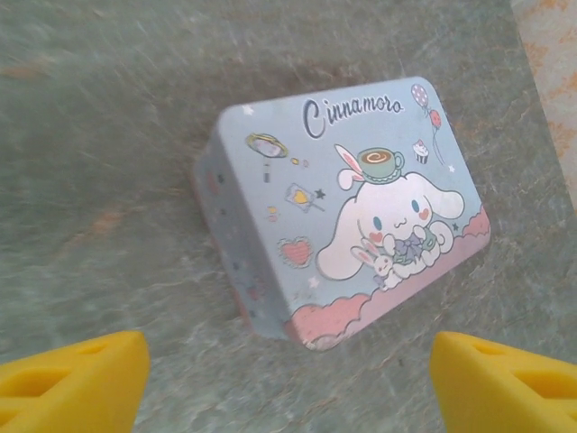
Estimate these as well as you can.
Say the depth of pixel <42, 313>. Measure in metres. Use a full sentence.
Pixel <42, 313> lies at roughly 0.183 m from the camera.

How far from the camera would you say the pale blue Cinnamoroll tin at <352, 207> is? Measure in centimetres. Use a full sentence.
The pale blue Cinnamoroll tin at <352, 207> is at a depth of 19.6 cm.

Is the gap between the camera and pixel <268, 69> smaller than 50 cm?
yes

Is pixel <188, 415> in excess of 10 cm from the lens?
yes

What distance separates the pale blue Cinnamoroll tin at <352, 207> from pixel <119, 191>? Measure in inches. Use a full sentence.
The distance separating the pale blue Cinnamoroll tin at <352, 207> and pixel <119, 191> is roughly 5.5 in.

